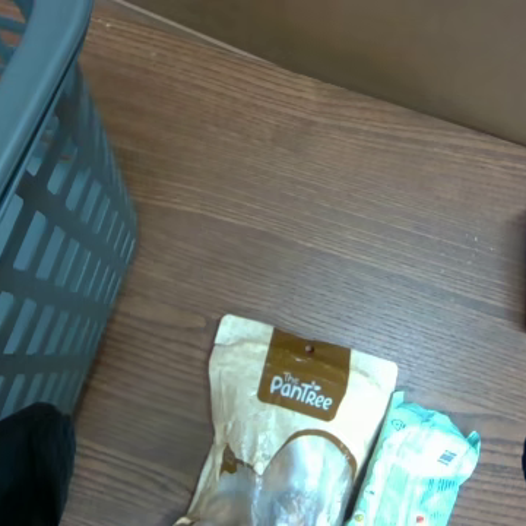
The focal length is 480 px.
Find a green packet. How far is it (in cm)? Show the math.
Position in the image: (425, 458)
Endpoints: (372, 457), (460, 489)
Span in the image = √((460 - 372)² + (489 - 457)²) = 94 px
True span ≈ 7.6 cm
Depth = focal length · true span / span in the image = 480 · 7.6 / 94 = 38.8 cm
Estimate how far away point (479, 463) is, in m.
0.396
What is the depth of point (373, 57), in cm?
42.5
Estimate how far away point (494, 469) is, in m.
0.396
